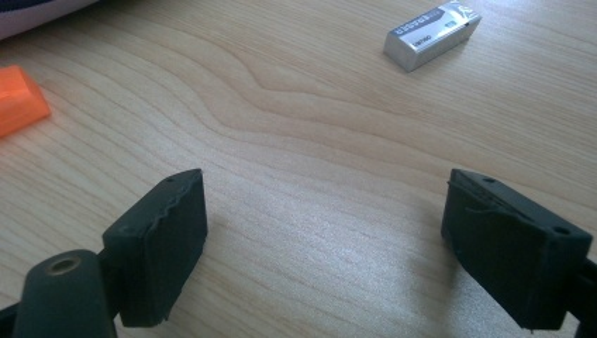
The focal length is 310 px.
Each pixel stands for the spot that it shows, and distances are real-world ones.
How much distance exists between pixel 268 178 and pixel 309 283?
3.9cm

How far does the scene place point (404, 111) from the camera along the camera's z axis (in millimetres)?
126

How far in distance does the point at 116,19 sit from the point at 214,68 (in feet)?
0.219

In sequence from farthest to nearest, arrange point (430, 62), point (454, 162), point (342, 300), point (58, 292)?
point (430, 62) > point (454, 162) > point (342, 300) > point (58, 292)

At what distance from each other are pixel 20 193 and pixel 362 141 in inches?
5.00

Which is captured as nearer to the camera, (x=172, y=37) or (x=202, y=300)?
(x=202, y=300)

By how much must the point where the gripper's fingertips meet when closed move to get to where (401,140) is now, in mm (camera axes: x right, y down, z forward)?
(32, -18, 7)

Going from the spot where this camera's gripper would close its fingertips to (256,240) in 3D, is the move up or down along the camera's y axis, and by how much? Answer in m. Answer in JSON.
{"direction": "down", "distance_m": 0.017}

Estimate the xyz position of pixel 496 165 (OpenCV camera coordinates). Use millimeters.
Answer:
(75, -1, 114)

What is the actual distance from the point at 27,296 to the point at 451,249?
0.347 feet

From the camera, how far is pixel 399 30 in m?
0.134

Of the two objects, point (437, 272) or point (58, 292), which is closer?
point (58, 292)

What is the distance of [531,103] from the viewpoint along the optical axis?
129mm

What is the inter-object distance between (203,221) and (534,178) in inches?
4.62

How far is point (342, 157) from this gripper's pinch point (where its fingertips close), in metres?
0.014

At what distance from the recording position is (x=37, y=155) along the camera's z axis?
0.385 ft

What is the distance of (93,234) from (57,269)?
0.055 meters

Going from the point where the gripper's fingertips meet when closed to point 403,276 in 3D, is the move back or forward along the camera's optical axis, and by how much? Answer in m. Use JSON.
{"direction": "back", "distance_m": 0.017}

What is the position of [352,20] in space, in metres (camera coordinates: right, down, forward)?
(0.028, -0.075, 0.155)

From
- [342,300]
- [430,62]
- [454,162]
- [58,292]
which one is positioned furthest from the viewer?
[430,62]

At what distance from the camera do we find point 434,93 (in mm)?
131

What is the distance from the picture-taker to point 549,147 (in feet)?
0.389

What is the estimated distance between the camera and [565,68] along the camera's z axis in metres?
0.138

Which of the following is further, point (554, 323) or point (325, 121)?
point (325, 121)

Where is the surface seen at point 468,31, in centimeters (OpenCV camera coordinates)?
(7.9, -6.4, 14.1)

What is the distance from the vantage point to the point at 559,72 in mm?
137

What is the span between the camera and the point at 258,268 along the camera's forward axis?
0.096 meters
